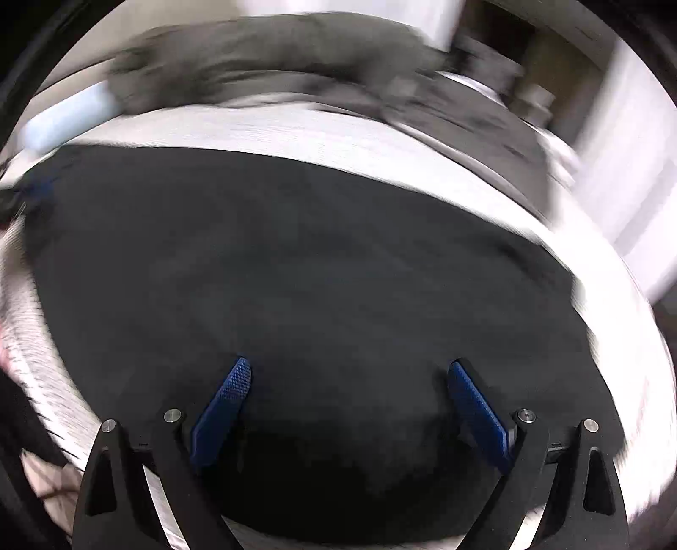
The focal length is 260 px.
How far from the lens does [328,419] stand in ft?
0.352

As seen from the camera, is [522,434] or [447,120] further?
[447,120]

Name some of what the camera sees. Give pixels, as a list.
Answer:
- pale blue pillow (63, 118)

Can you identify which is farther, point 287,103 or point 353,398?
point 287,103

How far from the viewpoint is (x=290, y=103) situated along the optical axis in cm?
53.7

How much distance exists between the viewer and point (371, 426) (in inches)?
4.20

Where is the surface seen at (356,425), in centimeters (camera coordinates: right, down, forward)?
(0.7, 6.4, 10.7)

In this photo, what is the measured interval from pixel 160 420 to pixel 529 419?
12.3cm

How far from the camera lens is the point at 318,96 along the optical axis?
1.801ft

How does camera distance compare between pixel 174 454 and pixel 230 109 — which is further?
pixel 230 109

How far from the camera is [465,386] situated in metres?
0.093

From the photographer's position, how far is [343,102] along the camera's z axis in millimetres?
528

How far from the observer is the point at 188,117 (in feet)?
1.387

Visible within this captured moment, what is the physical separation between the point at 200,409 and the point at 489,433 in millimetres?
96

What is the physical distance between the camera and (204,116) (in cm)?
43.2

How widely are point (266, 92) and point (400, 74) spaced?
35.3cm

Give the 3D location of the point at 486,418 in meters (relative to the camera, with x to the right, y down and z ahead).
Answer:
(0.049, 0.045, 0.070)

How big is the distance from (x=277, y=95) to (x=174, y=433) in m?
0.726
